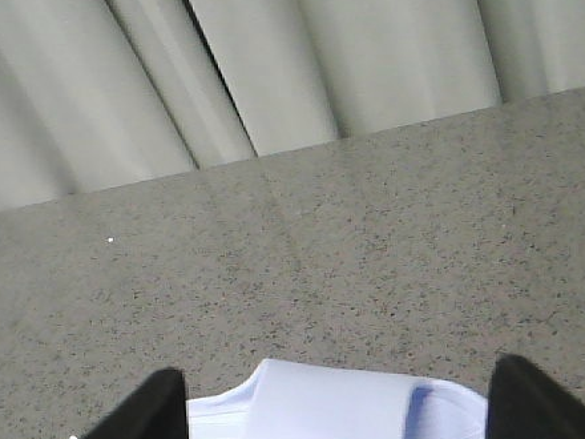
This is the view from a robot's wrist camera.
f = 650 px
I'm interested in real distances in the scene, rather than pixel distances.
how far pixel (399, 88) from pixel (204, 431)
Reply in plain English. Answer: The 3D distance between pixel (399, 88) and pixel (204, 431) comes to 0.410 m.
In terms of distance from the camera, does pixel (217, 394) exceed pixel (399, 88)? Answer: no
What's the 3D distance pixel (217, 394) to pixel (172, 341)? Reply in plain English. Answer: As the crow flies, pixel (217, 394) to pixel (172, 341) is 0.080 m.
From this vantage point, how far off is pixel (287, 166)? Reply in plain English. Answer: Along the camera's viewing axis, pixel (287, 166) is 0.666 m out.
whether pixel (535, 103) is farther from the viewer than pixel (204, 431) Answer: yes
Give me the depth of pixel (172, 341). Reply in plain English. Answer: Pixel (172, 341) has a depth from the camera of 0.482 m.
the depth at pixel (59, 4)? Reply in plain English. Answer: In this image, the depth of pixel (59, 4) is roughly 0.672 m.
